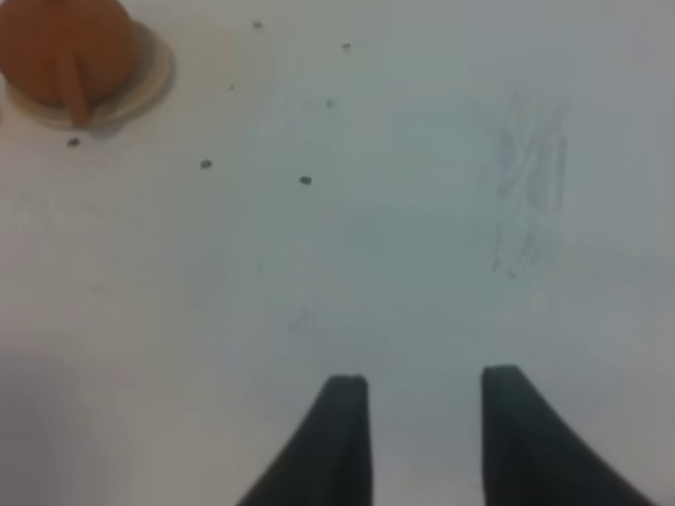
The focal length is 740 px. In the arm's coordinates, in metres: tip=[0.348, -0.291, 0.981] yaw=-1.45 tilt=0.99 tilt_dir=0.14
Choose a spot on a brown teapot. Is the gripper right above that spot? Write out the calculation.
Brown teapot: at (68, 45)
Spot straight below the gripper: below the picture
Offset right in the picture ≈ -0.191 m
Offset up in the picture ≈ 0.297 m
Picture right, in the arm's axes = (cos(yaw), sin(yaw)) = (cos(-1.45), sin(-1.45)) = (0.121, -0.993)
Picture up, in the arm's axes = (-sin(yaw), cos(yaw)) = (0.993, 0.121)
Move = offset right × picture right + offset up × picture up = -0.191 × (0.121, -0.993) + 0.297 × (0.993, 0.121) = (0.272, 0.226) m
New position = tip + move = (0.348, -0.291) + (0.272, 0.226) = (0.620, -0.065) m
Length of the move = √(0.272² + 0.226²) = 0.354 m
Lined up (within 0.02 m)? 0.354 ≥ 0.02, so no
